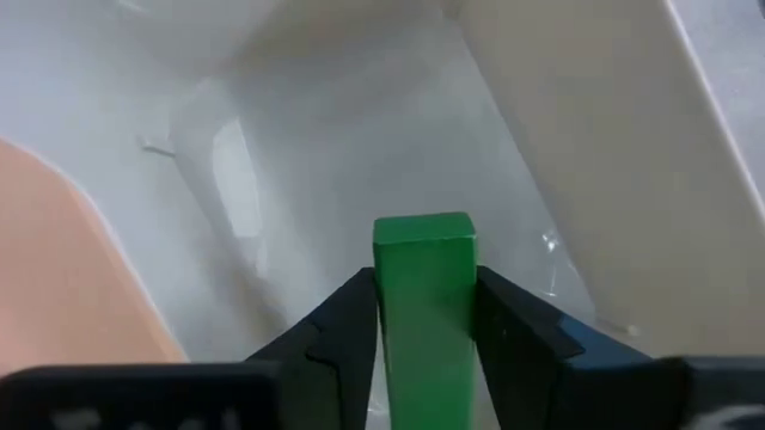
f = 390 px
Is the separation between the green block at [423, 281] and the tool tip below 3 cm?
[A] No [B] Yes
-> B
